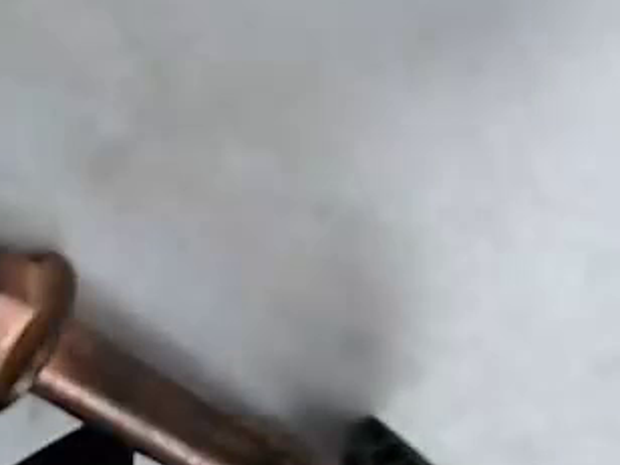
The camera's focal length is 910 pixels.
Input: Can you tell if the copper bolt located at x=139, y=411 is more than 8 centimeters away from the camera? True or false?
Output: true
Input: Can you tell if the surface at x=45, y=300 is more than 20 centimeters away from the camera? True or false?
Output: false
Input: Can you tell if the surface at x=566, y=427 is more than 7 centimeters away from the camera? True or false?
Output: true
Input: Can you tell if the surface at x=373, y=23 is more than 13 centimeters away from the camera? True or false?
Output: false
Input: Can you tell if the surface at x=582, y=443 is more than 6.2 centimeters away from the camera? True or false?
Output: true
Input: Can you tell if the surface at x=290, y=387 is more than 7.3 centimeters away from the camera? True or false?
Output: true
